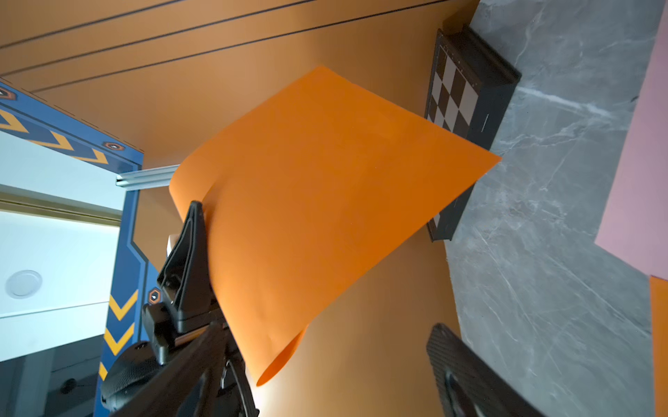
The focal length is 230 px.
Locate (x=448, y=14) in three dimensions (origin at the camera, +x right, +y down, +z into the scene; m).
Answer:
(0.175, -0.253, 0.335)

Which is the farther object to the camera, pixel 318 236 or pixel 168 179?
pixel 168 179

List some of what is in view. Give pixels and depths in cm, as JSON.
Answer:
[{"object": "black-and-grey checkered board", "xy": [466, 108], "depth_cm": 28.9}]

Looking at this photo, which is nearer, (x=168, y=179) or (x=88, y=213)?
(x=168, y=179)

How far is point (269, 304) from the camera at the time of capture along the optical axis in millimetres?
146

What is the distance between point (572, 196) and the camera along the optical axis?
7.84 inches

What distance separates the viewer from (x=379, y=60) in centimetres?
40.6

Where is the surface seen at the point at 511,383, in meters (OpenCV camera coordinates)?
(0.251, 0.227, 0.316)

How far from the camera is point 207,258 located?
0.590ft

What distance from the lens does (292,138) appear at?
0.659 ft

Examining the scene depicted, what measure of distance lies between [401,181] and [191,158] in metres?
0.199

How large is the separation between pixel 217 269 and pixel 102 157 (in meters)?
0.726

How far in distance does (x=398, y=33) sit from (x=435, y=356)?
16.03 inches

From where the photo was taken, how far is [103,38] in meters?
0.334

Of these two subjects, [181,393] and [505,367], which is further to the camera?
[505,367]

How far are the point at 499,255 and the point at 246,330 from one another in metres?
0.329

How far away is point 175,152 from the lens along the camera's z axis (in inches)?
25.35

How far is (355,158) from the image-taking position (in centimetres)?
17.3
